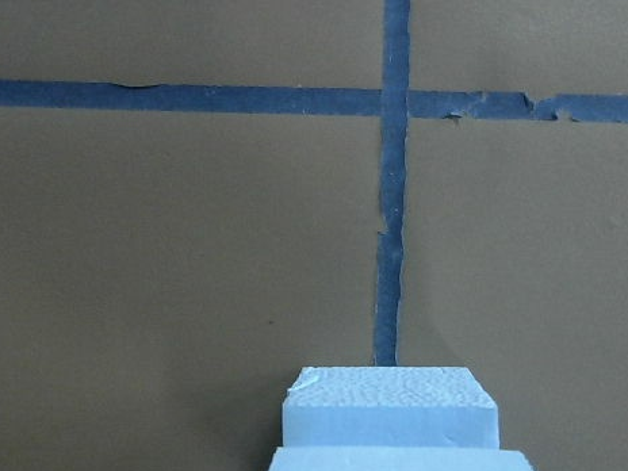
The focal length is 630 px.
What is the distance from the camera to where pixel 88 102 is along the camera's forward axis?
0.239m

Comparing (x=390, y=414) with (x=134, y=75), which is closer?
(x=390, y=414)

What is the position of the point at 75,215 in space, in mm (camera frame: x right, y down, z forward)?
(-88, -7, 239)

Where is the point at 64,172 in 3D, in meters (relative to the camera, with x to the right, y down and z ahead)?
(-0.092, -0.023, 0.239)

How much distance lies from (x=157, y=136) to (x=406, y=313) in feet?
0.368

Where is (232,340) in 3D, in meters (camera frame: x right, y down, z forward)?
(-0.030, 0.038, 0.233)

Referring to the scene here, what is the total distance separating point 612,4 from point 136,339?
212 mm

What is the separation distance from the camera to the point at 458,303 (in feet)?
0.741

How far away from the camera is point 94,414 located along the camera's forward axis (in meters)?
0.237

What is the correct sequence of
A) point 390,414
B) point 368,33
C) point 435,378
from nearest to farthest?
point 390,414 → point 435,378 → point 368,33

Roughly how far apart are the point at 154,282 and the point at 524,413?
0.143 m

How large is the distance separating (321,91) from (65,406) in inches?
5.89

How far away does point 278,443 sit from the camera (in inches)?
9.10

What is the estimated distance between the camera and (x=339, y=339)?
0.753 feet

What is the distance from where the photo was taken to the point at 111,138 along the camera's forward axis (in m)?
0.238

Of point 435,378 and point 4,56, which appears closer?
point 435,378

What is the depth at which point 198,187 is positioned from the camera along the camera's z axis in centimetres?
23.5

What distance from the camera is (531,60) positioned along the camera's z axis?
0.737 feet

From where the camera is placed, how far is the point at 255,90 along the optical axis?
0.765ft

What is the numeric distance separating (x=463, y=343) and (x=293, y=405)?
82 mm

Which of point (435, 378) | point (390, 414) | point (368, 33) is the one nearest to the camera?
point (390, 414)
